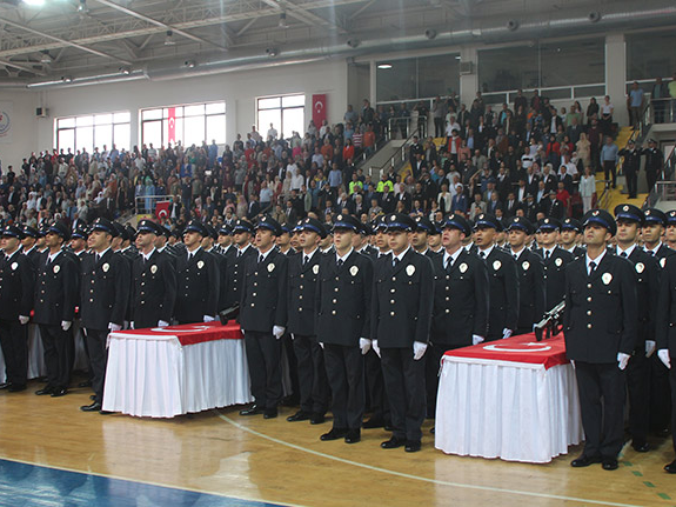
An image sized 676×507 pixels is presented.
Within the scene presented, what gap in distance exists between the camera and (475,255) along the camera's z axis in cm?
727

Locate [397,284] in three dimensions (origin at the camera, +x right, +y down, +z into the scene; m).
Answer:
(0.50, 0.26, 6.86)

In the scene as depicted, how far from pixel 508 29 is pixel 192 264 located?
14.8 m

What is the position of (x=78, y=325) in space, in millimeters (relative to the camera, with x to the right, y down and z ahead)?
(-3339, 922, 10650)

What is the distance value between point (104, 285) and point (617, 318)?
541cm

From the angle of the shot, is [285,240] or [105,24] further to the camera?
[105,24]

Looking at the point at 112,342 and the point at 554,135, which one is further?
the point at 554,135

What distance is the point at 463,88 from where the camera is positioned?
24.8 metres

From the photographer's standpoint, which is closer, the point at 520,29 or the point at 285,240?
the point at 285,240

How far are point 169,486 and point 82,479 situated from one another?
0.70 m

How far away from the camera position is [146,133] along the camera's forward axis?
31.9 m

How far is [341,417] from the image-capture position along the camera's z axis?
7205mm

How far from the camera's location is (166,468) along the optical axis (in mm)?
6260

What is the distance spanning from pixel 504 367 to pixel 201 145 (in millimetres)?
24747

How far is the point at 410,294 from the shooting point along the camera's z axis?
683cm

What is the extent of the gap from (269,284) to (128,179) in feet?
66.9

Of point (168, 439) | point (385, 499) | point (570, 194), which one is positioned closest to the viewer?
point (385, 499)

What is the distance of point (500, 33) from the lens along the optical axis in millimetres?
21881

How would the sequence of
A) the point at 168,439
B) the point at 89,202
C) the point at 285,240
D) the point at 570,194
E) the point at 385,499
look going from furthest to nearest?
the point at 89,202, the point at 570,194, the point at 285,240, the point at 168,439, the point at 385,499

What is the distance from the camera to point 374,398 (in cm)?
778

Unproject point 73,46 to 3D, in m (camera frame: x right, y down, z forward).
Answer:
(-8.88, -6.95, 27.82)

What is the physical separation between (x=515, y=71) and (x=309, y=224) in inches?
711

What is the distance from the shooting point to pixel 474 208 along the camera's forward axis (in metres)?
16.7
